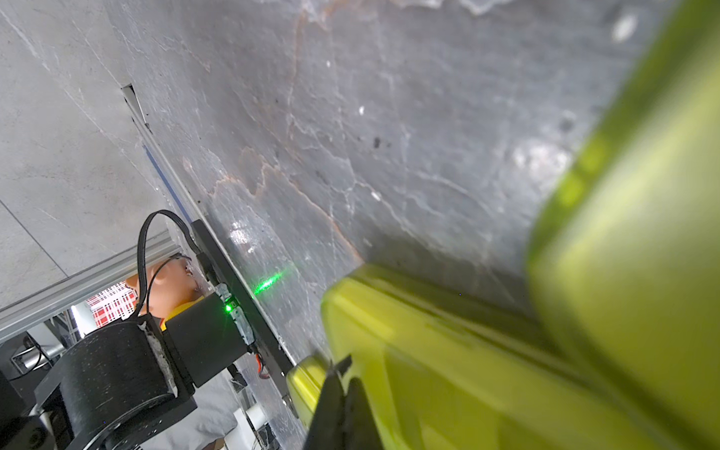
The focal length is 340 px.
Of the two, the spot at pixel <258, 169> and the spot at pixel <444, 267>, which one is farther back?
the spot at pixel <258, 169>
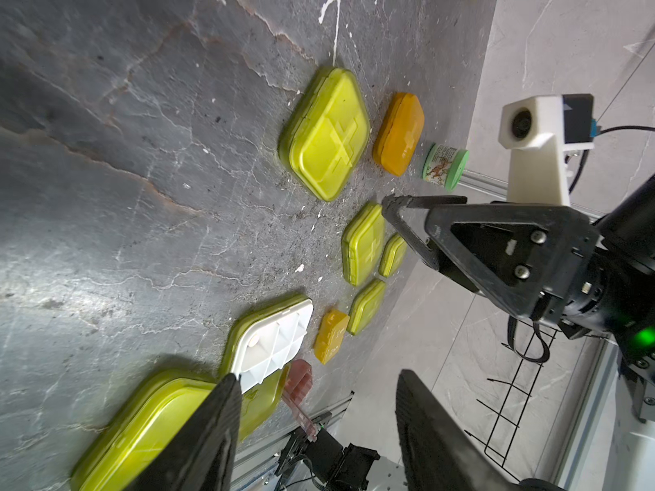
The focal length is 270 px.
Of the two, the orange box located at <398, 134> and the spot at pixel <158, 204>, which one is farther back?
the orange box located at <398, 134>
